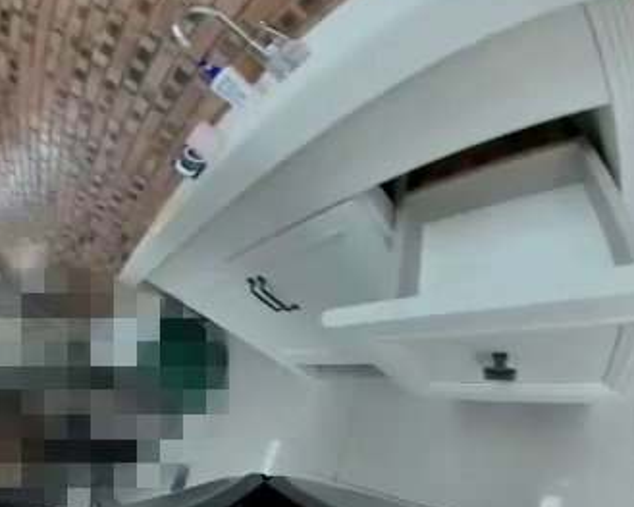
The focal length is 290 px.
Prompt: Camera-to-point at (376, 284) range?
Response: Somewhere near 0.532 meters.

Prompt: Is the camera closer to the point at (266, 440) than to the point at (415, 159)?
Response: No

Prompt: How much more remote from the camera is the point at (214, 465) than the point at (342, 286)?
Response: Depth difference is 0.592 meters.

Prompt: I need the actual distance from the point at (342, 286) to the point at (305, 469), not the on-screen one.
Response: Somewhere around 0.748 meters.

Prompt: Of the point at (305, 469) and the point at (278, 228), is the latter farther from the camera?
Response: No

Prompt: Between the point at (415, 159) and the point at (214, 465), how far is it?
Response: Around 1.565 meters.

